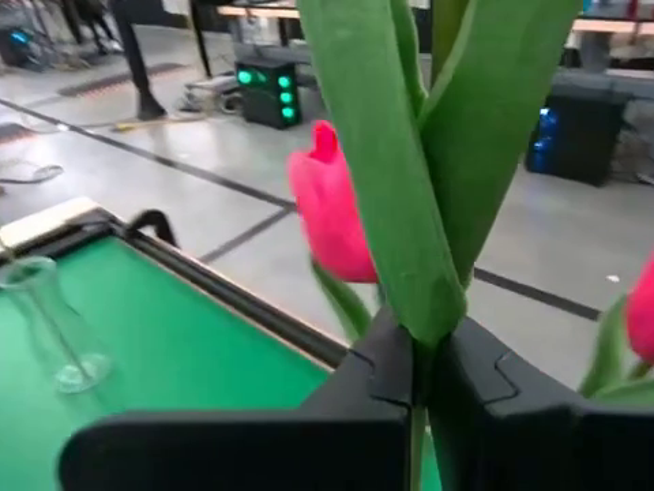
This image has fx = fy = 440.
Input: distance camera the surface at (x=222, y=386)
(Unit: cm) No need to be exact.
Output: 49
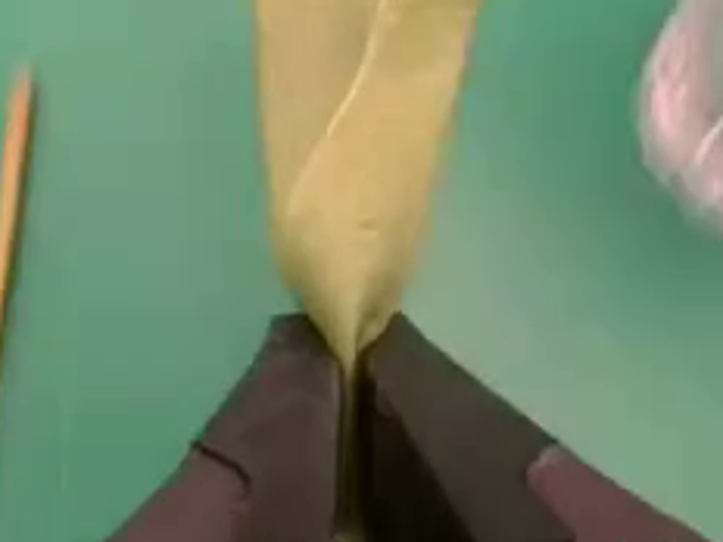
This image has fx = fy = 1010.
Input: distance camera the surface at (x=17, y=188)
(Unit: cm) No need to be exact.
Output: 20
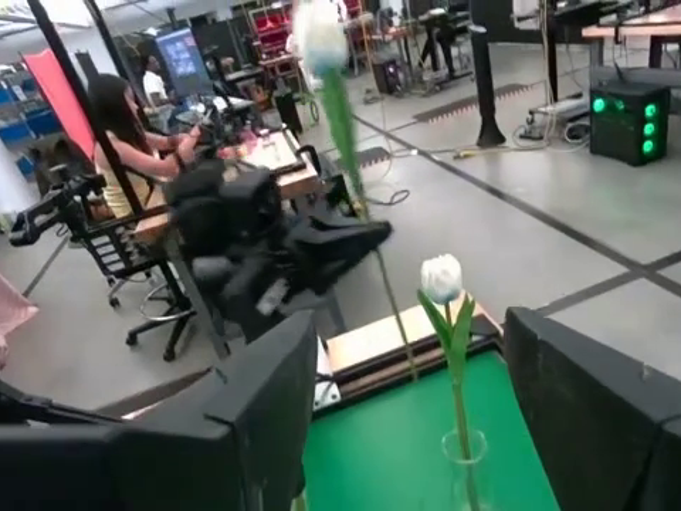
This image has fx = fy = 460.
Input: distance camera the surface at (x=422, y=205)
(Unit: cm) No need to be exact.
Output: 350
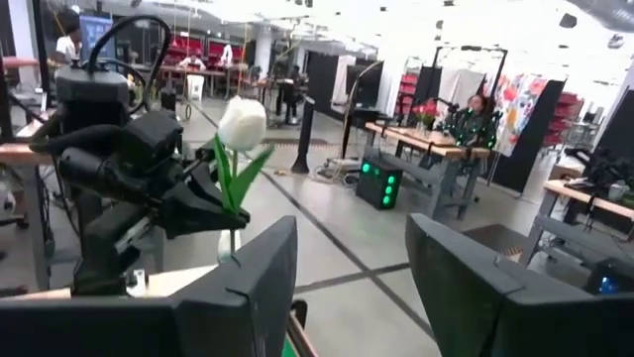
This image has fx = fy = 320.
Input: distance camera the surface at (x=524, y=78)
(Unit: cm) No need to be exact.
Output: 455
